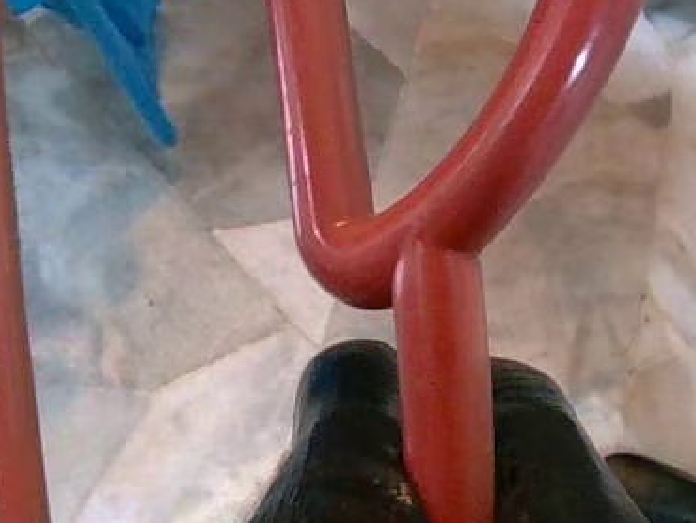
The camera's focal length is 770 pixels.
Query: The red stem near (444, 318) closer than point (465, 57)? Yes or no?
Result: Yes
